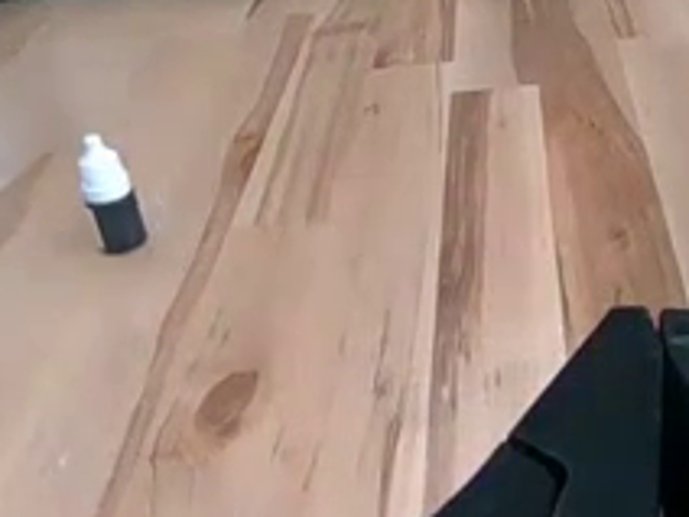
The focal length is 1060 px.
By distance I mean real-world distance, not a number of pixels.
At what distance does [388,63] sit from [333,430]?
0.29 m

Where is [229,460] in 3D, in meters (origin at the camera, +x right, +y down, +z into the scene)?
(-0.032, 0.060, 0.336)

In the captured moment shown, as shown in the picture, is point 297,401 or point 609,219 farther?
point 609,219

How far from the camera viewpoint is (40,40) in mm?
704

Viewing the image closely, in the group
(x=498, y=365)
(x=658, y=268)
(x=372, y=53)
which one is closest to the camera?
(x=498, y=365)

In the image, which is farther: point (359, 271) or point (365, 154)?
point (365, 154)

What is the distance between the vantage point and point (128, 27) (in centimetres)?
69.8

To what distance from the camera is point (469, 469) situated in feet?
1.02

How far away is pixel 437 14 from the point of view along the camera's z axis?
634 millimetres

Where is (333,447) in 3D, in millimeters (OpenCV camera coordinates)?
(-2, 56, 331)

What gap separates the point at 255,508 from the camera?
0.32 meters

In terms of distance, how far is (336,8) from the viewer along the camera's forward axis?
66.8 centimetres

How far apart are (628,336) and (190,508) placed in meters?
0.25

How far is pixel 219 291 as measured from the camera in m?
0.42

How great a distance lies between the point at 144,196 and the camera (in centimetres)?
49.3

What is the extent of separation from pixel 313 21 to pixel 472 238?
28.8cm

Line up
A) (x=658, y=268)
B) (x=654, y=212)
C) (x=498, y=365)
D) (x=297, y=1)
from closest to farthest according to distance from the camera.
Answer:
(x=498, y=365) → (x=658, y=268) → (x=654, y=212) → (x=297, y=1)

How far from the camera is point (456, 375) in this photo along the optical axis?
0.35 metres

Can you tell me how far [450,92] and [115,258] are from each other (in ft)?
0.60

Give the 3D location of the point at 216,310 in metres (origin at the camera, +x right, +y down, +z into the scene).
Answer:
(-0.044, 0.018, 0.406)

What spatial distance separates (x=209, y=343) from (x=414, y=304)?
7.2cm

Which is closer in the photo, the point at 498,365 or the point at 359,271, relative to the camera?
the point at 498,365

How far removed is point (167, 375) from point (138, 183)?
152 millimetres
